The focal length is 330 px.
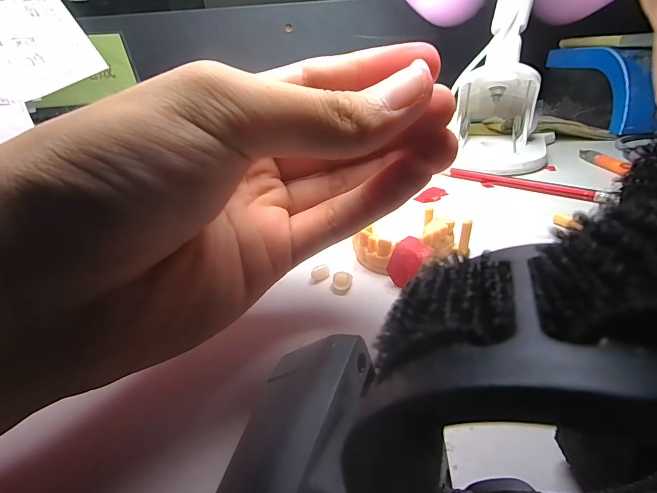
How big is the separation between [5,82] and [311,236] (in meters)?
0.28

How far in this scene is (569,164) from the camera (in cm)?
30.3

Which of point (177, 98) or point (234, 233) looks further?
point (234, 233)

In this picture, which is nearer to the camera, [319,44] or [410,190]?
[410,190]

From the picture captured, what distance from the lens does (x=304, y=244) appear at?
12.5cm

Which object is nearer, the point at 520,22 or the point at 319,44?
the point at 520,22

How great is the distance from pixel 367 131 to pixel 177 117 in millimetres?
50

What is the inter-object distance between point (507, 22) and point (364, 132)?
0.933ft

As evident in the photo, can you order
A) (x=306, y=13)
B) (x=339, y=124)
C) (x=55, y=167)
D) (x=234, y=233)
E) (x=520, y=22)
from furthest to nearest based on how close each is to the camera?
(x=306, y=13), (x=520, y=22), (x=234, y=233), (x=339, y=124), (x=55, y=167)

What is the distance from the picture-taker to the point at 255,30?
1.509ft

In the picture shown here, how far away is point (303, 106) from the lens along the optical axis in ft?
0.29

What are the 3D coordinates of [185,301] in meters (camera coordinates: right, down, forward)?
(-0.041, 0.016, 0.094)

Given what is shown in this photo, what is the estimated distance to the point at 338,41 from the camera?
0.48 metres

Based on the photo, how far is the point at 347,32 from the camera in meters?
0.47

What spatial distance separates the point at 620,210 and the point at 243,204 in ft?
0.47

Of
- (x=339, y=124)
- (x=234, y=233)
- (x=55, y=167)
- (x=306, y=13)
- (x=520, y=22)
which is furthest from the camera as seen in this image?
(x=306, y=13)

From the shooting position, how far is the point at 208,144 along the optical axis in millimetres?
76

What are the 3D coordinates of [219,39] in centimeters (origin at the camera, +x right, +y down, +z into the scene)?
(-15.2, -28.7, 46.0)

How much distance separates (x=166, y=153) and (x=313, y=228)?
6.2 centimetres

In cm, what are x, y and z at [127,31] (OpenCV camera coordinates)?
(-27.1, -29.1, 44.7)

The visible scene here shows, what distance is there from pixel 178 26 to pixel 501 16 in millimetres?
402

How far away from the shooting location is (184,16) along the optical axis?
1.457ft

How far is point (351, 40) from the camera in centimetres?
47.8
